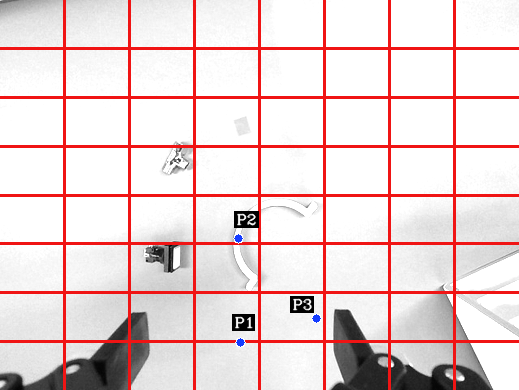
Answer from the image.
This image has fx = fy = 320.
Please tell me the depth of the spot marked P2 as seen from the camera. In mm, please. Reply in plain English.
581 mm.

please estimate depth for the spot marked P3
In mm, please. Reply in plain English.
About 597 mm.

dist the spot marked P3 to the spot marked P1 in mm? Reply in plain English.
My estimate is 153 mm.

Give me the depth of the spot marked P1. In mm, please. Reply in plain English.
I'd say 603 mm.

